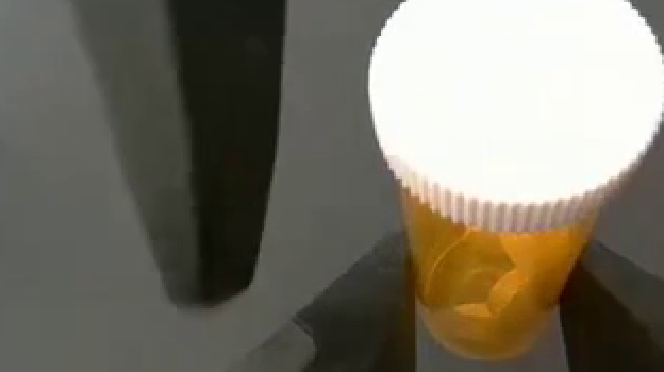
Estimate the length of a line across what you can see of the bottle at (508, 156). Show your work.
Real size ≈ 2.5 cm
Endpoints: (369, 75), (599, 209)
Size in pixels = √((599 - 369)² + (209 - 75)²) = 266 px
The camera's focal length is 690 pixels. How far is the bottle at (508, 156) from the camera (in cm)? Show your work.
Distance from the camera = focal length × real size / size in pixels = 690 × 2.5 / 266 = 6.5 cm
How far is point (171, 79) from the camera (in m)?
0.062
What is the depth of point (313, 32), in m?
0.237
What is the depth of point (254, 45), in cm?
7.1
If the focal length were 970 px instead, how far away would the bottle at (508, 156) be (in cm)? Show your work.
Distance from the camera = focal length × real size / size in pixels = 970 × 2.5 / 266 = 9.1 cm
